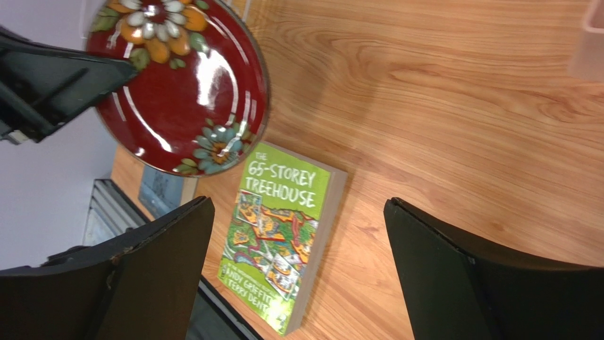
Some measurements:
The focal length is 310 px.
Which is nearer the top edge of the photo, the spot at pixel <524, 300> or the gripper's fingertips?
the gripper's fingertips
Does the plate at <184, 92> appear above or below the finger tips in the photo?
above
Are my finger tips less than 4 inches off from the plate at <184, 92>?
no
